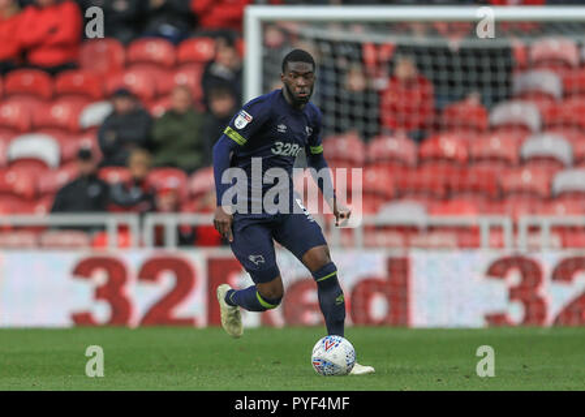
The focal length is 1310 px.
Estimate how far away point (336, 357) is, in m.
8.23
